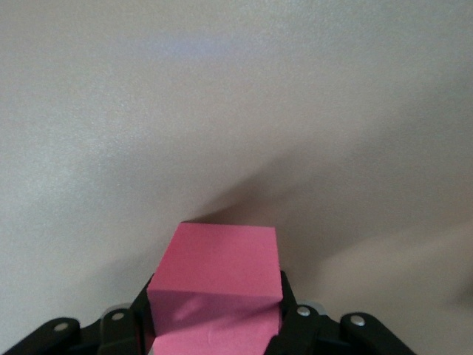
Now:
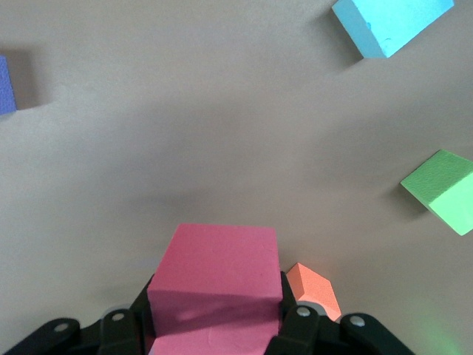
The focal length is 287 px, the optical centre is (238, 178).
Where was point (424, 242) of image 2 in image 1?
out of view
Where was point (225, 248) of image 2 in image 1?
moved
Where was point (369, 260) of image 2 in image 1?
out of view
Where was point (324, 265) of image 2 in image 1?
out of view
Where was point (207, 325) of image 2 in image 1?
moved
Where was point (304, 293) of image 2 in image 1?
out of view
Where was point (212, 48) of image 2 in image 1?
out of view
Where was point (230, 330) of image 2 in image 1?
moved
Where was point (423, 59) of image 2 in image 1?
out of view
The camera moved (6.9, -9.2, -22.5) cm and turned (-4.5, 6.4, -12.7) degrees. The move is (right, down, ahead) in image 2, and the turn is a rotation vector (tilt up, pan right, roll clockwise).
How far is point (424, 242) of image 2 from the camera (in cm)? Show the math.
Same point in image 1: out of view, so can't triangulate
Depth ≈ 37.8 cm
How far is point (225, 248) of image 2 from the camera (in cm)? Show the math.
Same point in image 1: it moved, so can't triangulate
Depth ≈ 14.5 cm
